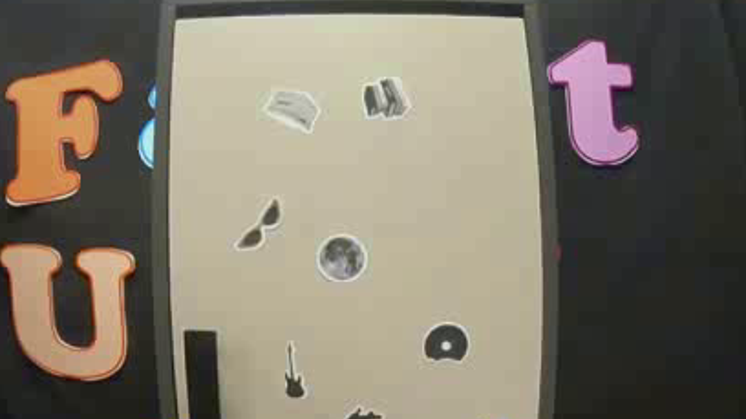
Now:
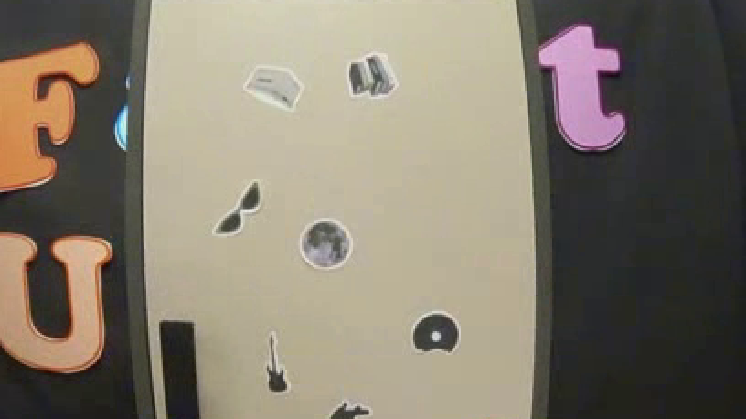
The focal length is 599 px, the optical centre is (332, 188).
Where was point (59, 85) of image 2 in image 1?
[83, 101]
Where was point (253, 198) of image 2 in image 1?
[273, 214]
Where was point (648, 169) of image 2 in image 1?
[658, 182]
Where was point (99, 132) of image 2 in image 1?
[123, 148]
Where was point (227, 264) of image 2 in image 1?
[248, 277]
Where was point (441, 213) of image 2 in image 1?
[451, 228]
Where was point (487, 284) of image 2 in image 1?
[496, 296]
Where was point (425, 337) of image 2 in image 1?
[435, 347]
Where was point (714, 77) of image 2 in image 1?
[724, 91]
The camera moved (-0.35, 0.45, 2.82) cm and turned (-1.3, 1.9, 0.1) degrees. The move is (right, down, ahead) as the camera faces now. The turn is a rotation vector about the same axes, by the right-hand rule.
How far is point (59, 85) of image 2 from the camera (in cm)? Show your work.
Match in image 1: (83, 101)
Lens distortion: too large to triangulate
Depth by eye ≈ 103.0 cm
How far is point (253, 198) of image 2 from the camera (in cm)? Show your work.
Match in image 1: (273, 214)
Lens distortion: small
Corrected for the turn = (273, 214) rotated by (1.3, -1.9, -0.1) degrees = (253, 201)
Parallax in y = 201 − 198 = 3 px, too small to triangulate
Depth by eye ≈ 49.0 cm
